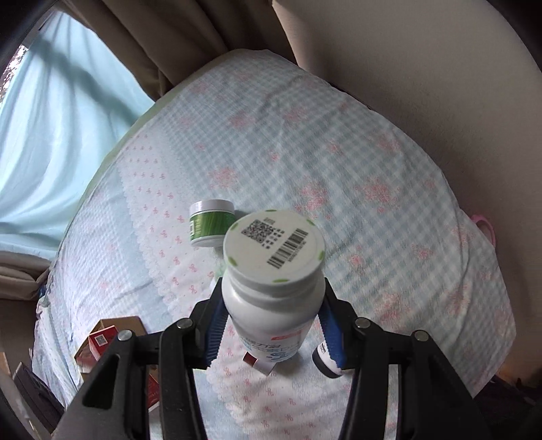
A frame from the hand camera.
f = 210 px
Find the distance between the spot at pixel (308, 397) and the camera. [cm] Estimated at 23.4 centimeters.
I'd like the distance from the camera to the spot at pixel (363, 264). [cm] Roughly 25.4 centimeters from the viewpoint.
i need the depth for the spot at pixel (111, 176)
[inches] I'd say 18.4 inches.
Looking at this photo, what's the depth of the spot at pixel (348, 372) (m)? Approximately 0.226 meters.
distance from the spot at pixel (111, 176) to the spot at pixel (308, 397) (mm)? Estimated: 710 millimeters.
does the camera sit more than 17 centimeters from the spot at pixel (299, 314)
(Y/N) N
